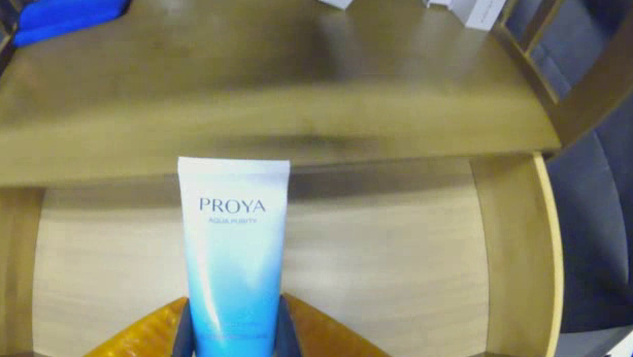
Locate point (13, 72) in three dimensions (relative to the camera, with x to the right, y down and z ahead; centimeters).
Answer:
(-31.5, -13.4, 22.5)

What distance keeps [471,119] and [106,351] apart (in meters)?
0.286

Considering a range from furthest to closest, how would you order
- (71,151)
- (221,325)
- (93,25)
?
(93,25) > (71,151) > (221,325)

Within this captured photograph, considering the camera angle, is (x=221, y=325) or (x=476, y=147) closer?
(x=221, y=325)

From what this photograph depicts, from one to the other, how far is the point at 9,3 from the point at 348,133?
0.430m

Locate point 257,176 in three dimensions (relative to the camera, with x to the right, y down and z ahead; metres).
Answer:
(-0.020, -0.001, 0.113)

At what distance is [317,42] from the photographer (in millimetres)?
270

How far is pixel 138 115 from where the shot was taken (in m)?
0.224

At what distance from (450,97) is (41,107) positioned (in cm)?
36.1

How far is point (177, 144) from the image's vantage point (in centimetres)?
21.6

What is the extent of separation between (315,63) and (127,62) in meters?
0.169

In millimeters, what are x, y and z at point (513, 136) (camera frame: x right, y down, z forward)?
(174, -38, 247)

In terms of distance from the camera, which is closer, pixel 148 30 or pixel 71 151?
pixel 71 151

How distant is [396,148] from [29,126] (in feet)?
1.009

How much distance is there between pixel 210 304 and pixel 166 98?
0.635 feet

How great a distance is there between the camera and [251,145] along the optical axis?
0.221m

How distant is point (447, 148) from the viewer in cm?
23.6

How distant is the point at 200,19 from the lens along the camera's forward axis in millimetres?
278

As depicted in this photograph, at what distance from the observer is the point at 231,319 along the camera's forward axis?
0.110 meters

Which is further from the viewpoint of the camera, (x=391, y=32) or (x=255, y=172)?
(x=391, y=32)

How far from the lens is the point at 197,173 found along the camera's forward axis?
0.353ft

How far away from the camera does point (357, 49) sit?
0.888 feet

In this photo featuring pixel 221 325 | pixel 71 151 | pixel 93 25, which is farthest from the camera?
pixel 93 25
